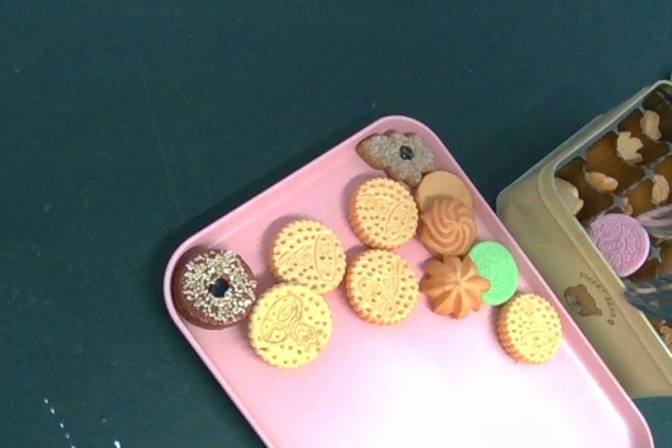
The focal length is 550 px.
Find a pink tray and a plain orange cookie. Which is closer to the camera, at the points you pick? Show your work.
Pink tray: pixel (411, 414), depth: about 33.3 cm
Plain orange cookie: pixel (528, 325), depth: about 36.9 cm
Depths: 33.3 < 36.9
Answer: pink tray
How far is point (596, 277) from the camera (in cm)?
36.1
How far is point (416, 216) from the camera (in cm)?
36.0
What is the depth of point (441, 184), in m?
0.37
